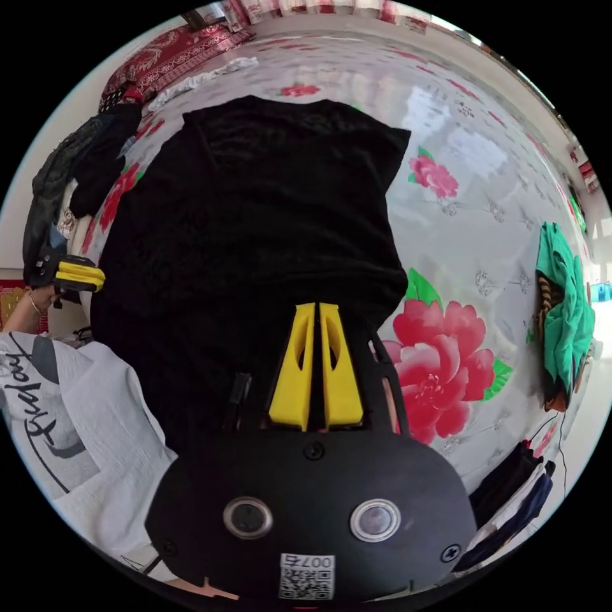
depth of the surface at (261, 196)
6.7 inches
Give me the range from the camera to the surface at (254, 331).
6.6 inches
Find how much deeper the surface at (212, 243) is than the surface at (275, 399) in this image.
4.4 inches
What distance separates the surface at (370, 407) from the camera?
2.4 inches
